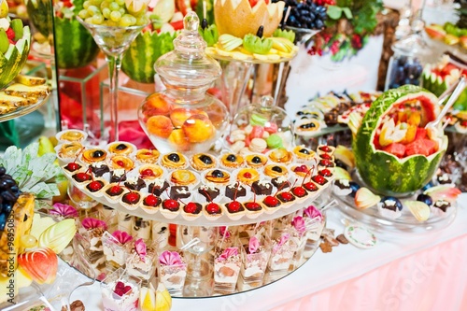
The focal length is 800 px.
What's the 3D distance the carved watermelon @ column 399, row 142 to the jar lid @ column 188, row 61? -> 1.7 ft
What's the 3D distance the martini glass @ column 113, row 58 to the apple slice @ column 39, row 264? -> 2.0 ft
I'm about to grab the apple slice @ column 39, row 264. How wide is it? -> 0.2 ft
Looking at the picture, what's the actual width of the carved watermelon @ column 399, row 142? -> 0.6 ft
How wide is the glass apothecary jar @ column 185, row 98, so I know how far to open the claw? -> 0.5 ft
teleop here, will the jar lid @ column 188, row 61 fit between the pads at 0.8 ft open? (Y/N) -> Y
